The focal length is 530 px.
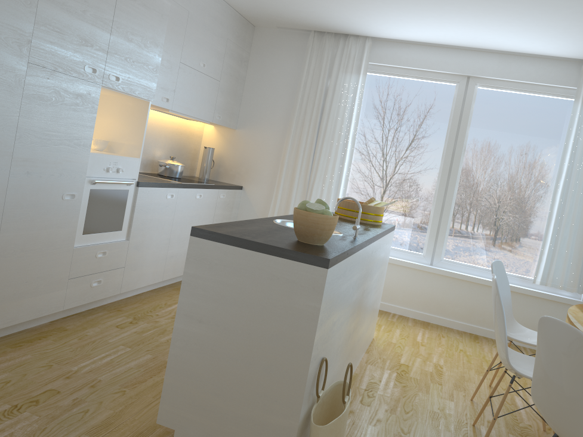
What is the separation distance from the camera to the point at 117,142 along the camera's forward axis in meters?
3.92

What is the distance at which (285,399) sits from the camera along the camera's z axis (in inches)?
83.2

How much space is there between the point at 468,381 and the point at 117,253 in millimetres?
2666

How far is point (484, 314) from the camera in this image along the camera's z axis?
16.8ft

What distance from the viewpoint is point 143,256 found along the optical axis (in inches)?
165

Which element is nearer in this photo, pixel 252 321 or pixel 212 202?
pixel 252 321

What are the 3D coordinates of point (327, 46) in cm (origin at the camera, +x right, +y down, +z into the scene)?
(38, -179, 541)

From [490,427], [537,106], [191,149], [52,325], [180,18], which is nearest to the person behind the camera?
[490,427]

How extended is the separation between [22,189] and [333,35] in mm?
3613

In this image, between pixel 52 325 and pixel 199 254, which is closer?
pixel 199 254

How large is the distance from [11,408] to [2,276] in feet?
2.59

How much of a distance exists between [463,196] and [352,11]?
6.89 ft

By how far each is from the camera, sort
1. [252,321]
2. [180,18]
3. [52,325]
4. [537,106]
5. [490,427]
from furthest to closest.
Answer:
[537,106], [180,18], [52,325], [490,427], [252,321]

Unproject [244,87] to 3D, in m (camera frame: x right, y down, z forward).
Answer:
(-0.51, -1.45, 5.76)

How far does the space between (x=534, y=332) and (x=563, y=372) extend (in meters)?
1.81

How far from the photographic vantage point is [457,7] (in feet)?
13.0

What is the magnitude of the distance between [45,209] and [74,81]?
0.76 metres

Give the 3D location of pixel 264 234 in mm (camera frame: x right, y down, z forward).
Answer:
(-122, 71, 2363)

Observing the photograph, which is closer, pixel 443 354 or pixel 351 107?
pixel 443 354

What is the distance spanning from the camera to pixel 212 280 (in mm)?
2187

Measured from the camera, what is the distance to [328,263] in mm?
2041

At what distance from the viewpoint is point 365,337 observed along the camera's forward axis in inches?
150

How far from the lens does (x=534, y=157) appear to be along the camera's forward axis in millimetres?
5023
